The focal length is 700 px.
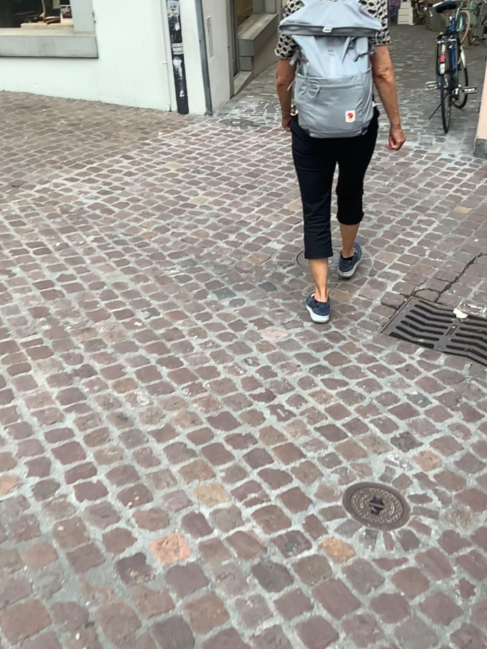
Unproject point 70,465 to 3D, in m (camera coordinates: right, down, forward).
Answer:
(-0.54, 0.44, 2.20)

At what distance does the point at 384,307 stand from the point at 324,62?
1170mm

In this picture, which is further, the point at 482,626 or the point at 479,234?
the point at 479,234

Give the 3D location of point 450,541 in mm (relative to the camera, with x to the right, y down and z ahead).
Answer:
(592, 621, 2014)

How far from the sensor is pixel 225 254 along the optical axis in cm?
365

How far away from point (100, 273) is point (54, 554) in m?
1.74

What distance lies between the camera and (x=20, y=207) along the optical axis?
4.07m

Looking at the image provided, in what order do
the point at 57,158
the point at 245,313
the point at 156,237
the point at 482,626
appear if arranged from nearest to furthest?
the point at 482,626, the point at 245,313, the point at 156,237, the point at 57,158

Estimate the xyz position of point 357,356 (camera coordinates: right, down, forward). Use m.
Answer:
(0.47, 0.13, 2.85)

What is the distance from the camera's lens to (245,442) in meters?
2.36

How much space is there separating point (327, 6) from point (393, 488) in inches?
68.3

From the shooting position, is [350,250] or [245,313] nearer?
[245,313]

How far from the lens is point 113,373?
2.66 m

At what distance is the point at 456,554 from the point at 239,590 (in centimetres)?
63

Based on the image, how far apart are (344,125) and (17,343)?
1.53 meters

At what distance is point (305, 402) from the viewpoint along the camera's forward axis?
2.56m

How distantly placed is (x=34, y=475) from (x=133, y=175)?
2.82 m

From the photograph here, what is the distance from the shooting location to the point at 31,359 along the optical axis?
8.90 feet

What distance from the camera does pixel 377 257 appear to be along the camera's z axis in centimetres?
364

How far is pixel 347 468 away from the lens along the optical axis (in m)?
2.27

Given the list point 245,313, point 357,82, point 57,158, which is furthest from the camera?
point 57,158

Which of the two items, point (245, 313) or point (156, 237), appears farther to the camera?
point (156, 237)

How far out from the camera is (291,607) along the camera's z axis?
5.86ft
